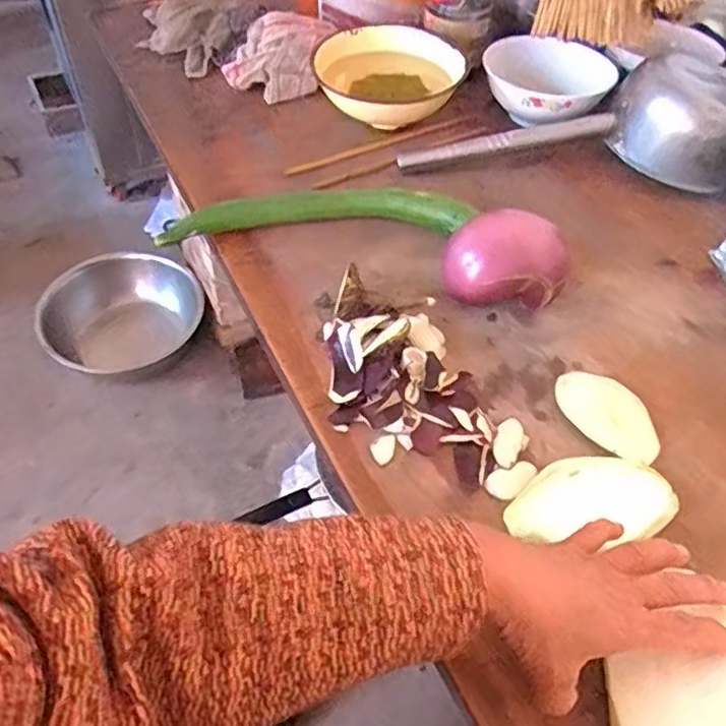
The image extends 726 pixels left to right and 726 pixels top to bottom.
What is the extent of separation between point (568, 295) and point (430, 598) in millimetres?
374

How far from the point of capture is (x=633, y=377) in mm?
550

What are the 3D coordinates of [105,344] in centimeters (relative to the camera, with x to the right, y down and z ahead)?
(-56.5, -4.1, 142.6)

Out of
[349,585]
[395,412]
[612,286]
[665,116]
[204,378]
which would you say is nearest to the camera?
[349,585]

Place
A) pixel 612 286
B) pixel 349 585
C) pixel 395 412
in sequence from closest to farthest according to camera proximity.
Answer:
pixel 349 585 → pixel 395 412 → pixel 612 286

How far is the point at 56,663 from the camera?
25.7 cm

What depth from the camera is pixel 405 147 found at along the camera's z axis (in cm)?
74.5

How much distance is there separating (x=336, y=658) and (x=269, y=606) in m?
0.04

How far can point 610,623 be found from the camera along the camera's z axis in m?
0.35

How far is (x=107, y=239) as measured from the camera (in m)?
1.56

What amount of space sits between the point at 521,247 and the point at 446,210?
0.11 meters

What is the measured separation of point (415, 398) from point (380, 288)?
131mm

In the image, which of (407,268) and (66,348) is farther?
(66,348)

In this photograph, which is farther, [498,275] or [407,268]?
[407,268]

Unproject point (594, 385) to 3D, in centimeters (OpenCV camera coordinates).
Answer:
(19.0, 1.9, 53.5)

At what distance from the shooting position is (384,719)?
946mm

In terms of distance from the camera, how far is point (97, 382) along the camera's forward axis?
4.077 feet

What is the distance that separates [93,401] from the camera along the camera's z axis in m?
1.22

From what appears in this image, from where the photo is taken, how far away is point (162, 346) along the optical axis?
140.1 centimetres

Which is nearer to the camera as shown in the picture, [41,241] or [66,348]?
[66,348]

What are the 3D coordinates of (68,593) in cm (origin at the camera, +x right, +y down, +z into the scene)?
(-12.6, 9.8, 27.7)

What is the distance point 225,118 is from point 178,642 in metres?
0.67

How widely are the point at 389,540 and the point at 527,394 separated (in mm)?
248
